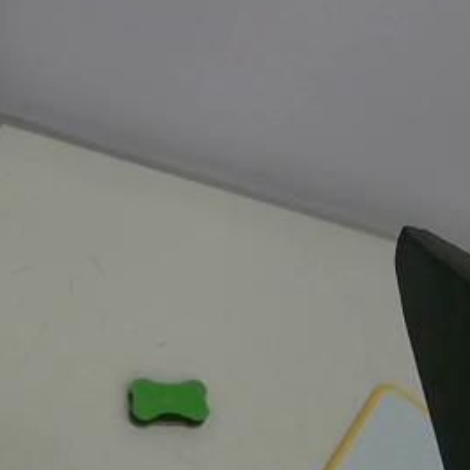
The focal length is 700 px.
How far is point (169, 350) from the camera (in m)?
0.68
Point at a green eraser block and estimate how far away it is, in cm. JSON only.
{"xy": [153, 401], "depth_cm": 62.1}
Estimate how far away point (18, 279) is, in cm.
69.9
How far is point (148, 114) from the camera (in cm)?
87.0
